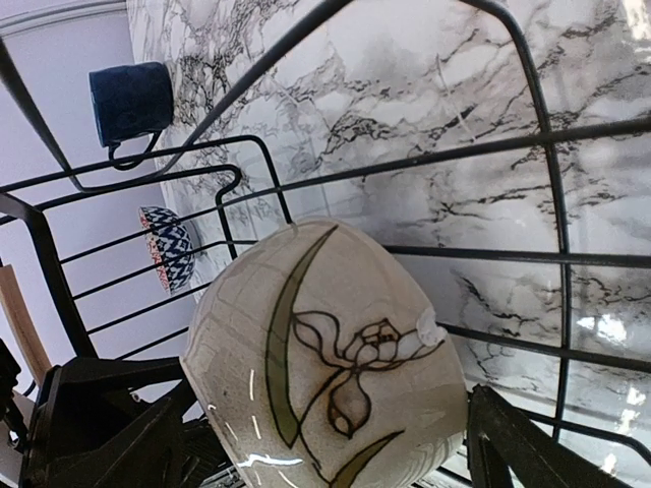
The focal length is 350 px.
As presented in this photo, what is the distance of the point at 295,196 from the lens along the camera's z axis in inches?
7.64

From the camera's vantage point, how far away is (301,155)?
0.578ft

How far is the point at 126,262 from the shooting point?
572mm

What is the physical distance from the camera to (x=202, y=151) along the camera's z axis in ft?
0.996

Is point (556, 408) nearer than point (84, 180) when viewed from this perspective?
Yes

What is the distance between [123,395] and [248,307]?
0.109 metres

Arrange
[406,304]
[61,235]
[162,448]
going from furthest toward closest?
[61,235] > [406,304] > [162,448]

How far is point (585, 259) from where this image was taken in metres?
0.079

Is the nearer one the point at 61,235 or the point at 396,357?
the point at 396,357

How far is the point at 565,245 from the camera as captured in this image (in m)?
0.083

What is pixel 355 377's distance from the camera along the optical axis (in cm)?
9.2

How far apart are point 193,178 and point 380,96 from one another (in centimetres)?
27.9

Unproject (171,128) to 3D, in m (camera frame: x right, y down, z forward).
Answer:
(-0.172, -0.133, 0.374)

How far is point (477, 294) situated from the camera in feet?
0.377

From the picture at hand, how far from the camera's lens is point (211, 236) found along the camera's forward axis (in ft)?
1.189

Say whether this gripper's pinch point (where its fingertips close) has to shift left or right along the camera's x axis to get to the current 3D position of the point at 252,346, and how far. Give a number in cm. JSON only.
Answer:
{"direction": "left", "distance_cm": 2.0}

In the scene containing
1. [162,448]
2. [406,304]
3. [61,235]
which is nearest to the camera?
[162,448]

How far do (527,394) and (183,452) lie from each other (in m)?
0.122

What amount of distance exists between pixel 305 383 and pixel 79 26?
745 millimetres

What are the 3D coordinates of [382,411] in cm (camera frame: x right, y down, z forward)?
(1.8, 4.8, 9.0)

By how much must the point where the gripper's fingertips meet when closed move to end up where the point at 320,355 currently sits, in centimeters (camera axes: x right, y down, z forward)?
(0.0, -2.0, 0.0)

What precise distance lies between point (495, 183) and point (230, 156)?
202 mm

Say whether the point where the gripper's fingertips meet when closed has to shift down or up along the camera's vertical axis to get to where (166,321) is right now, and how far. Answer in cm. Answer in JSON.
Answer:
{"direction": "down", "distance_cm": 10.2}

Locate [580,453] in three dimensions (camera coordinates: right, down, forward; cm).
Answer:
(9.8, 7.9, 8.8)

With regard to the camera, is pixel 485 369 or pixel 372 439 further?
pixel 485 369

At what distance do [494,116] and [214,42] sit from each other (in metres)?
0.211

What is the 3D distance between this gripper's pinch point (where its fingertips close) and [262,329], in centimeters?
3.2
